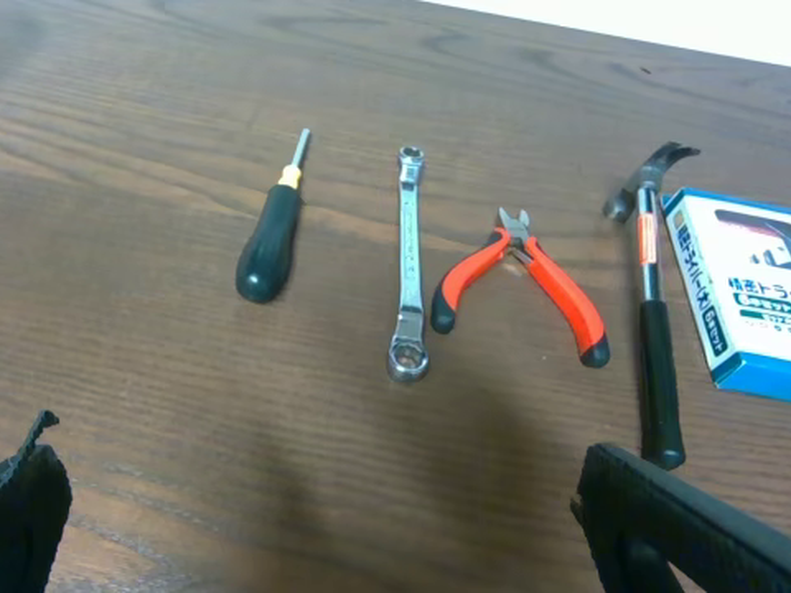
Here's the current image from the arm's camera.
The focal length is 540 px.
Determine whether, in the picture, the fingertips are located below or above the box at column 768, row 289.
Below

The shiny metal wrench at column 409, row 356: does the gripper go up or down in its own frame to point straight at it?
Down

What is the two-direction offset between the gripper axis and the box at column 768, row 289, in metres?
Right by 0.231m; down by 0.040m

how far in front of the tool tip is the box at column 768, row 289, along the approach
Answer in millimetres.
179mm

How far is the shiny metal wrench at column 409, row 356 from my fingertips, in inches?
6.2in

